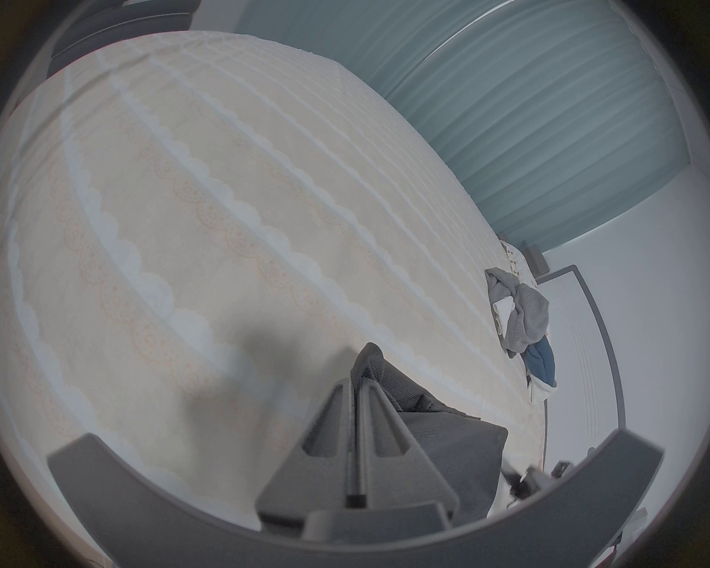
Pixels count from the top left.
The spot at (364, 284) or the spot at (439, 198), farther from camera?
spot at (439, 198)
Estimate, in the real 3D scene, the distance from the spot at (448, 157) to the spot at (320, 360). Answer in cm.
143.8
How far is it from the spot at (233, 134) over to the spot at (364, 284) (cm)?
19.3
